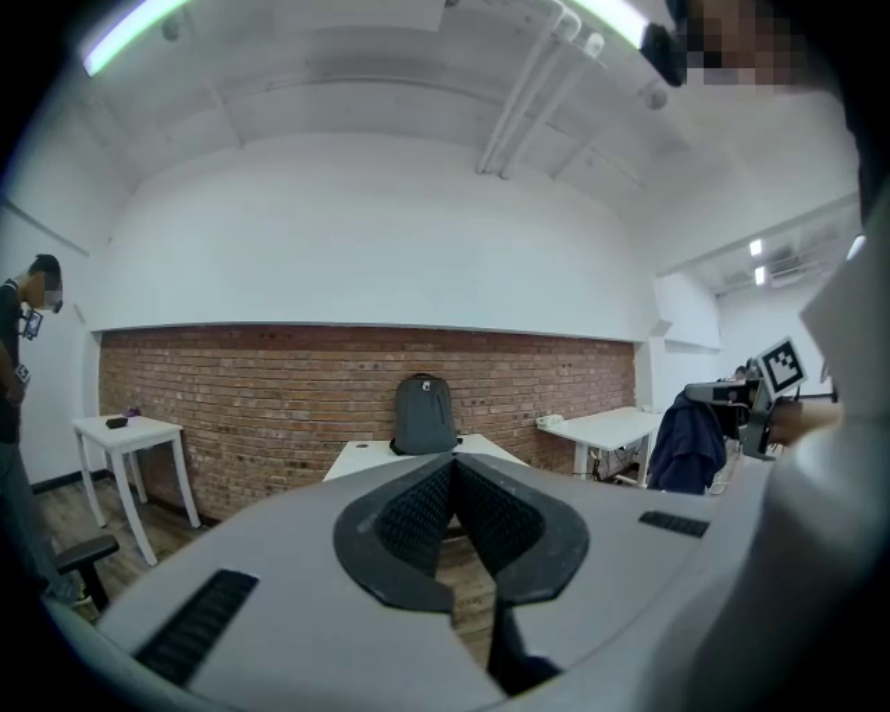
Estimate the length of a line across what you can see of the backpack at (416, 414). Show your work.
Real size ≈ 27.3 cm
Endpoints: (397, 414), (452, 414)
Size in the image = 452 - 397 = 55 px
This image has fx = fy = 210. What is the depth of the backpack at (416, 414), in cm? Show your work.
Depth = focal length * real size / size in the image = 210 * 27.3 / 55 = 104.2 cm
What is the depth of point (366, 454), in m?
0.908
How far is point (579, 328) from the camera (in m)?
1.409
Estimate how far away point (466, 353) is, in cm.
131.9
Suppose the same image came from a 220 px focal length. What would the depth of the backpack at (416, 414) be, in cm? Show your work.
Depth = focal length * real size / size in the image = 220 * 27.3 / 55 = 109.2 cm
